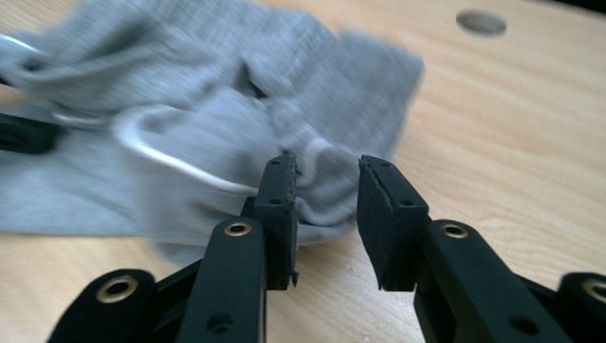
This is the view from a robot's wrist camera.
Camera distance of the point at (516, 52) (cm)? 28.4
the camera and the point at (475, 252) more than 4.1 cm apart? yes
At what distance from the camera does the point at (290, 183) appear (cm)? 8.8
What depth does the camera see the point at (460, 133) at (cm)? 22.5
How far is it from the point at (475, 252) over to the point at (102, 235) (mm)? 189
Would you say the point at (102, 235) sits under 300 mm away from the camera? yes
